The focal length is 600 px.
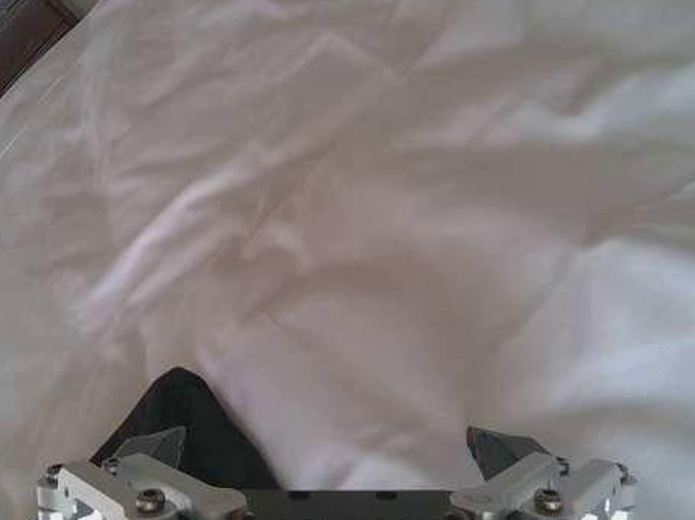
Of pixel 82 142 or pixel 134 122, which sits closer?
pixel 134 122

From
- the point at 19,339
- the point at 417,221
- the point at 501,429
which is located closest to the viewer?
the point at 501,429

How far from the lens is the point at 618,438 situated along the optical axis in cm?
18.6

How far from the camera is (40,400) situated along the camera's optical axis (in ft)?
1.408

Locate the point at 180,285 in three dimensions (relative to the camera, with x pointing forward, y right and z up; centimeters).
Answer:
(40.9, -11.7, -1.8)

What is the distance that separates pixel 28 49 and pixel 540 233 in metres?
2.961

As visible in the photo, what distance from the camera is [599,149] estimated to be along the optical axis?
248 millimetres

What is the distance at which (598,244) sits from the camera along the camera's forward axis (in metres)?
0.224

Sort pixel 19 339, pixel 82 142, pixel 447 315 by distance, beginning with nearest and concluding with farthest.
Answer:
pixel 447 315
pixel 19 339
pixel 82 142

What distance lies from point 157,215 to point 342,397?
297 millimetres

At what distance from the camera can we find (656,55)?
26.0 cm

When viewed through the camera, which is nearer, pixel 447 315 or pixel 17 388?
pixel 447 315

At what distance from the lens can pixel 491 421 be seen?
0.686 feet

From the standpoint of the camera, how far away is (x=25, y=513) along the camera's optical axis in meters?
0.345

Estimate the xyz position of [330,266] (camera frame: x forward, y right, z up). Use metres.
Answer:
(0.298, -0.009, -0.004)

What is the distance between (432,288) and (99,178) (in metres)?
0.465

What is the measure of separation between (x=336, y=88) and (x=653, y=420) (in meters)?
0.320

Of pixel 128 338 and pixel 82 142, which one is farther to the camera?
pixel 82 142

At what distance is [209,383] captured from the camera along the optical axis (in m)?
0.302

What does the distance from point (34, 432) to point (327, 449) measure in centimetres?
27.9

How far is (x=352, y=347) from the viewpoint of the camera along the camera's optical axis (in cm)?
25.9

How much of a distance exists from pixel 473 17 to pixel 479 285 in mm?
202

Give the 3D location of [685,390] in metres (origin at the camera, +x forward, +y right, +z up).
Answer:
(0.184, 0.101, -0.039)
